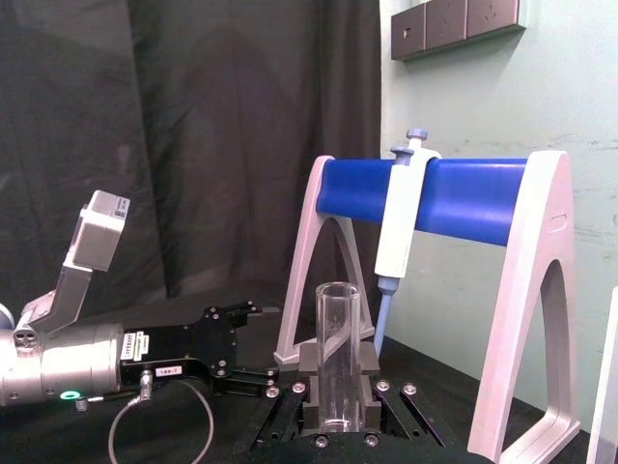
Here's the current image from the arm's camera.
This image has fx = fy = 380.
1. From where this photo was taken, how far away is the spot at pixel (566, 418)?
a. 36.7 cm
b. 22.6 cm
a.
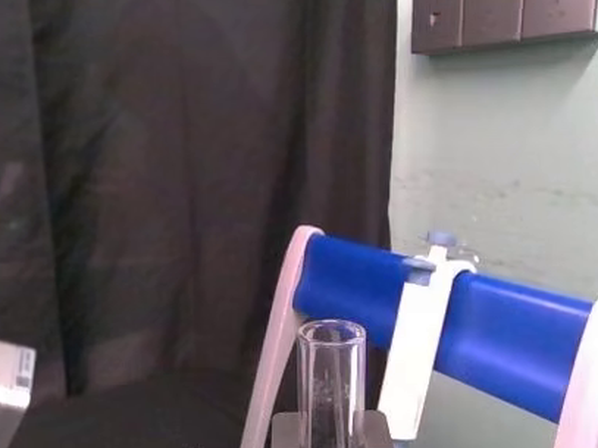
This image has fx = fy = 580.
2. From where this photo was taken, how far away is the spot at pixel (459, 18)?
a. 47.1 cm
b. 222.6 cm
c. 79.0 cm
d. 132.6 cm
c.
